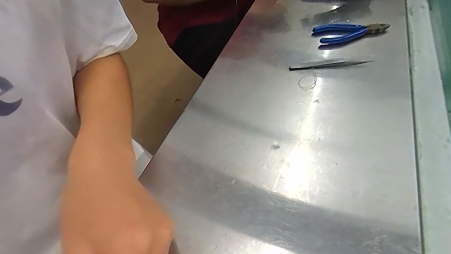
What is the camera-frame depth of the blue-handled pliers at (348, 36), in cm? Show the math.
Opposite edges: (312, 29), (386, 29)
Actual size across the view ~ 13.4 cm
Size in the image = 386 - 312 = 74 px
Focal length ~ 260 px
Distance = focal length * actual size / size in the image = 260 * 13.4 / 74 = 47.1 cm
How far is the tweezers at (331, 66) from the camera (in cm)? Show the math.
Opposite edges: (288, 69), (373, 61)
Actual size across the view ~ 13.9 cm
Size in the image = sqrt((373 - 288)**2 + (69 - 61)**2) = 85 px
Distance = focal length * actual size / size in the image = 260 * 13.9 / 85 = 42.5 cm
